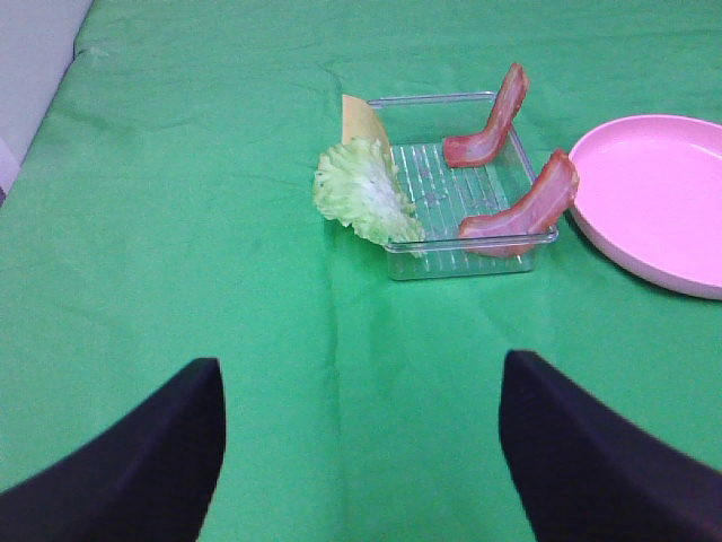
How far ahead along the tool axis is the lettuce at x=357, y=191 from the TCP? Roughly is fine. Answer: ~32 centimeters
